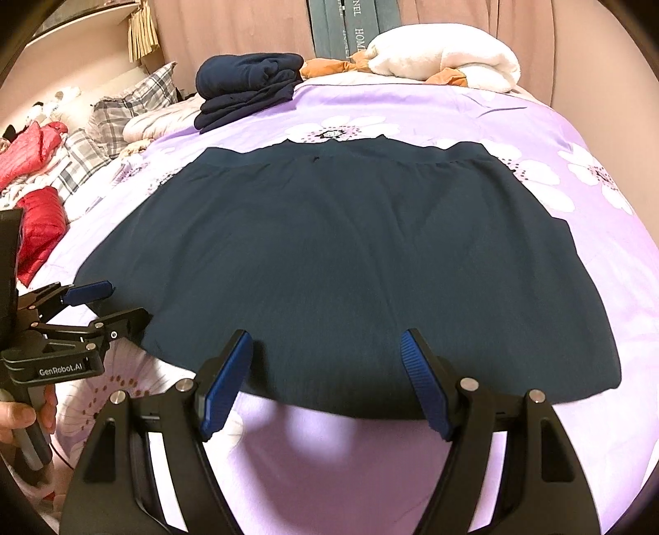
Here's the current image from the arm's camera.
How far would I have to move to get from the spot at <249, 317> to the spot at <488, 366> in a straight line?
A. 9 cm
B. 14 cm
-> B
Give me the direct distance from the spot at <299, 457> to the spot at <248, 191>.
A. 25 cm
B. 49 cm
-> A
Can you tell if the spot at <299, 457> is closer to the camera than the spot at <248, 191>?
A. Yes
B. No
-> A
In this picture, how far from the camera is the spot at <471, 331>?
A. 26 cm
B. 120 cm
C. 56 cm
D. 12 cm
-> D
